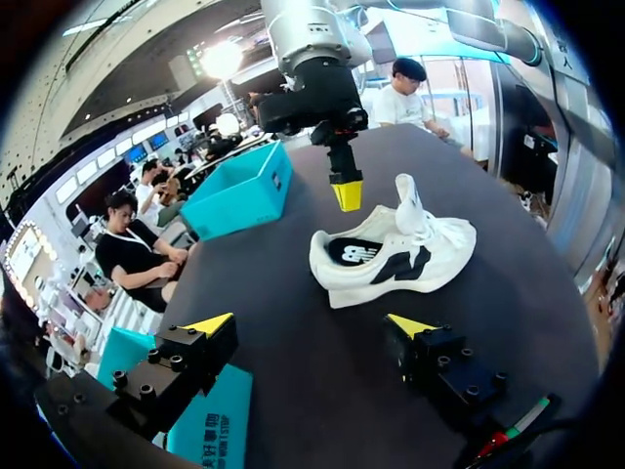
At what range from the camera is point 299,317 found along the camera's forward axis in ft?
1.093

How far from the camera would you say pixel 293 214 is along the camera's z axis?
1.866ft

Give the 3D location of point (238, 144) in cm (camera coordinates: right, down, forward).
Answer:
(-84.9, -112.3, 215.4)

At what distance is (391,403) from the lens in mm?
187

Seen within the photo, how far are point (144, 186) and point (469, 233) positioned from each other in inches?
115.53

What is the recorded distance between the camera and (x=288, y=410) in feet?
0.710

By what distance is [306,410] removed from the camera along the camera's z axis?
21.1cm

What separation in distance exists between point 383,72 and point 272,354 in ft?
21.987

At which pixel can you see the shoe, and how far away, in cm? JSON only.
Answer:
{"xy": [395, 249], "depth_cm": 25.4}

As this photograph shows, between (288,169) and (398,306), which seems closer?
(398,306)

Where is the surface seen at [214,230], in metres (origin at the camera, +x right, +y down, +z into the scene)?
(-0.304, -0.029, 0.603)

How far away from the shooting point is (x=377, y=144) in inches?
30.49

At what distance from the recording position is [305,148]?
40.10 inches

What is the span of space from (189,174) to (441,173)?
264.0cm

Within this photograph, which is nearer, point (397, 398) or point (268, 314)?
point (397, 398)

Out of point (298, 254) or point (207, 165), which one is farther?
point (207, 165)

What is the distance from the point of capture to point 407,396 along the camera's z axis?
18.6cm

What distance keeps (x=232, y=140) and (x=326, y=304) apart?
2.404 m
